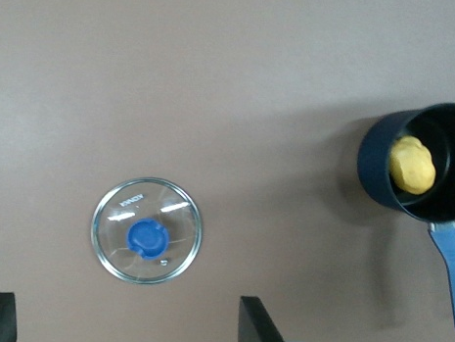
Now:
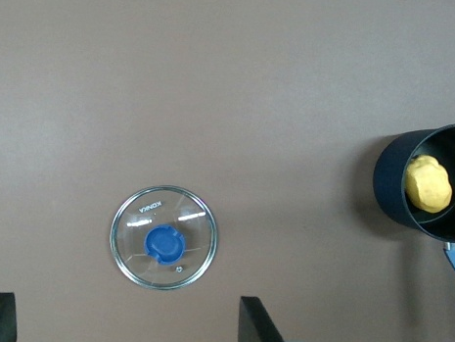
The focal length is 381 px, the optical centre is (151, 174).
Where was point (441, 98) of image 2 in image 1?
[423, 77]
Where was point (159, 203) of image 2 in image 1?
[140, 196]
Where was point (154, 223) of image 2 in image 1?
[136, 217]
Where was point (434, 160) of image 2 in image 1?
[418, 141]
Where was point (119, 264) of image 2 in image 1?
[102, 259]
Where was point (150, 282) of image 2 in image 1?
[135, 277]
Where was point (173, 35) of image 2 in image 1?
[148, 20]
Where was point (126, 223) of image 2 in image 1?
[108, 218]
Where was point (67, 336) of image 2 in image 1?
[52, 336]
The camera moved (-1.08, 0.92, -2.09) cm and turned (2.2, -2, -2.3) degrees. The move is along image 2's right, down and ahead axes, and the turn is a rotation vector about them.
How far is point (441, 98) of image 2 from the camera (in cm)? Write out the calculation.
Same point in image 1: (423, 77)
Lens distortion: small
With the camera's turn undone = (423, 77) rotated by (-2.2, 2, 2.3) degrees = (445, 102)
Shift in x = 445 - 441 = 4 px, too small to triangulate
Depth by eye ≈ 61.4 cm
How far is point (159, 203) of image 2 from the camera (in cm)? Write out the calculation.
Same point in image 1: (140, 196)
Lens distortion: small
With the camera's turn undone = (140, 196) rotated by (-2.2, 2, 2.3) degrees = (152, 211)
Shift in y = 211 - 203 = 8 px, too small to triangulate
Depth by eye ≈ 62.3 cm
